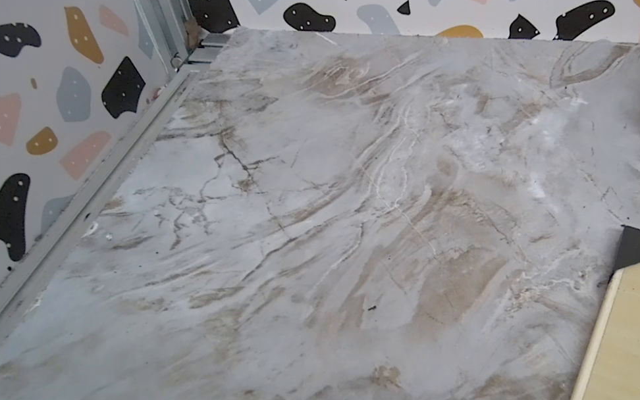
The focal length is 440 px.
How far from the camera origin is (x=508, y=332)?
0.185m

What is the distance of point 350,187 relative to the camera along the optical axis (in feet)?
0.914

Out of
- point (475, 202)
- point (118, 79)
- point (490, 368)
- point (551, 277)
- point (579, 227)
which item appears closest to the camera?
point (490, 368)

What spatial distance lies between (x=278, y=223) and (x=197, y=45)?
27.4cm

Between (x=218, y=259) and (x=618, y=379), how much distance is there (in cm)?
20.4

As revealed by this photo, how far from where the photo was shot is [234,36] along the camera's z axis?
0.462m

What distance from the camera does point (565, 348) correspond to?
0.174 metres

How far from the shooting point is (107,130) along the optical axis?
0.429 metres

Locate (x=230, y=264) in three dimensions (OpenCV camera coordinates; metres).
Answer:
(-0.046, 0.035, 0.246)

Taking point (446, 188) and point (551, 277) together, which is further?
point (446, 188)

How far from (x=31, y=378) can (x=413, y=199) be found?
0.206 m

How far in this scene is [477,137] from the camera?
29.8cm

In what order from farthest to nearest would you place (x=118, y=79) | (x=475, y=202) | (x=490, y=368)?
1. (x=118, y=79)
2. (x=475, y=202)
3. (x=490, y=368)

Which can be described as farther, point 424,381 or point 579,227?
point 579,227

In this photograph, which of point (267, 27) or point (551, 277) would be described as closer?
point (551, 277)

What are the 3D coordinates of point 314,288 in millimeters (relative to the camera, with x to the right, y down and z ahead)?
(-2, 43, 225)

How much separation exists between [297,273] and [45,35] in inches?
10.86

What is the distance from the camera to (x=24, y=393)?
20.9 centimetres

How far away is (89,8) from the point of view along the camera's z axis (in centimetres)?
42.4

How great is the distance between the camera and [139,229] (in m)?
0.280

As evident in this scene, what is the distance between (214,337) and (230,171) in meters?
0.122

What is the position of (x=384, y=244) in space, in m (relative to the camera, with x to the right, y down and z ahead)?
(0.036, 0.024, 0.239)

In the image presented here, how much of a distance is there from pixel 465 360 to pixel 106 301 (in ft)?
0.597
